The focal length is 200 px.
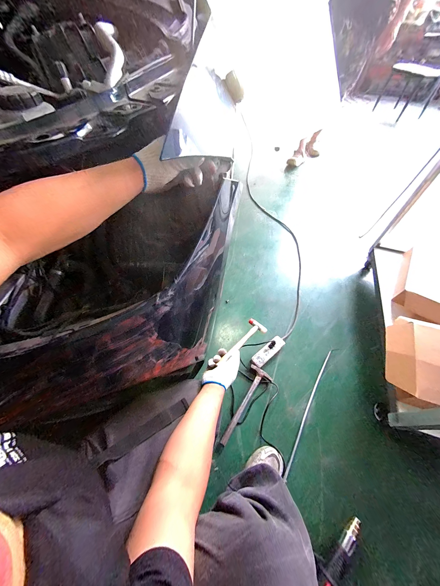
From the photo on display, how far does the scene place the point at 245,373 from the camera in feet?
2.81

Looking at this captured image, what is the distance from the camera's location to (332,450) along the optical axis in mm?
748

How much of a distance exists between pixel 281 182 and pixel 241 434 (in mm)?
1882

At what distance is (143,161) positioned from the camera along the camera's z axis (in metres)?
0.38

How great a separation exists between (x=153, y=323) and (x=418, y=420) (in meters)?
0.81

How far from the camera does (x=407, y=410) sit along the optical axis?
0.66 m

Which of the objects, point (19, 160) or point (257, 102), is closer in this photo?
point (19, 160)

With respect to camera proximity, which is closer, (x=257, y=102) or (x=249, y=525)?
(x=249, y=525)

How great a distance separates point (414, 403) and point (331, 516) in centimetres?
43.3

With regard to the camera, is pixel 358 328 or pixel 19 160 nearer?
pixel 19 160

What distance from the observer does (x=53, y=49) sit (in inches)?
18.80

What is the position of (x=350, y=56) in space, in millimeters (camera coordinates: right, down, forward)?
(978, -1771, 1534)

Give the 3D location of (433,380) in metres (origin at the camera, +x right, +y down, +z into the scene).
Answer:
(0.662, 0.270, 0.634)

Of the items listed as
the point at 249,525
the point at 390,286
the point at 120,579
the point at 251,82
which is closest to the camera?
the point at 120,579

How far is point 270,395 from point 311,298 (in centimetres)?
57.0

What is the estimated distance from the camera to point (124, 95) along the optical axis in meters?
0.40

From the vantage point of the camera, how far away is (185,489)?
1.149 feet

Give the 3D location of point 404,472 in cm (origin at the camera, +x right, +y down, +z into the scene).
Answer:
(72.8, 70.8, 80.7)

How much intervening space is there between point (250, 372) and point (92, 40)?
107.8 centimetres

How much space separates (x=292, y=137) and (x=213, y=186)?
1998 millimetres

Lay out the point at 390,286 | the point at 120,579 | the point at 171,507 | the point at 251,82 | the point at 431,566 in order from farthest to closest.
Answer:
1. the point at 251,82
2. the point at 390,286
3. the point at 431,566
4. the point at 171,507
5. the point at 120,579

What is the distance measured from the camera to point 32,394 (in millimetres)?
341

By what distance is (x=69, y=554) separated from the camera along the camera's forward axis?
0.18 m
